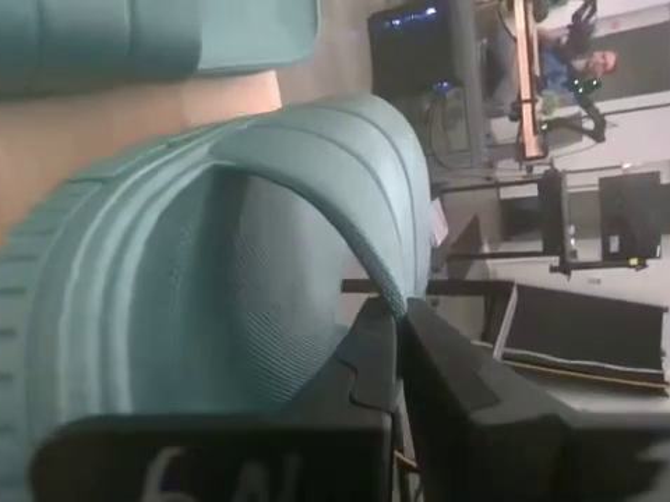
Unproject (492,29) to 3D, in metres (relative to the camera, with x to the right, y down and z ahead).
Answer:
(1.083, -1.524, 3.082)

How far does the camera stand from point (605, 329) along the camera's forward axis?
14.023 feet

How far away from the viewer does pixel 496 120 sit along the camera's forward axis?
127.99 inches

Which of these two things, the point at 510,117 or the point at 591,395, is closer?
the point at 510,117

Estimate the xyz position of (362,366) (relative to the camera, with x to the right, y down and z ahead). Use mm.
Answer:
(4, 18, 71)

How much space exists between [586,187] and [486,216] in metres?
1.060

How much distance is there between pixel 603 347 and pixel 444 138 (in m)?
2.629

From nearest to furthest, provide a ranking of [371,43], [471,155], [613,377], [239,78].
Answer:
[239,78], [371,43], [471,155], [613,377]

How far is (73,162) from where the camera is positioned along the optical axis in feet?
0.619

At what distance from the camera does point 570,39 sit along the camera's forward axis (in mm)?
3027

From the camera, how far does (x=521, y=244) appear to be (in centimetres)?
400.3

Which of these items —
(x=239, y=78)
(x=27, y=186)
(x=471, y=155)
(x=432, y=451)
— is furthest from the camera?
(x=471, y=155)

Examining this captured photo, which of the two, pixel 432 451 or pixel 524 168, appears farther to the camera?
pixel 524 168

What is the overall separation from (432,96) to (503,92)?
0.531 metres

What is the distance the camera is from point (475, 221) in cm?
428.7

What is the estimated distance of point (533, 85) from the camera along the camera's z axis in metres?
2.817

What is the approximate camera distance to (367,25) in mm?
2873

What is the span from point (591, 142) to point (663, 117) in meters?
0.663

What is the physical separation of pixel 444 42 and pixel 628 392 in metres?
3.483

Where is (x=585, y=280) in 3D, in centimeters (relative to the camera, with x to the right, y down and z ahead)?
(238.7, 28.5, 421.8)

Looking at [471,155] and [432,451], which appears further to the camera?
[471,155]

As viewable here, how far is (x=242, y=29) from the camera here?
23.0 centimetres

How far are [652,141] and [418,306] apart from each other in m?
4.262
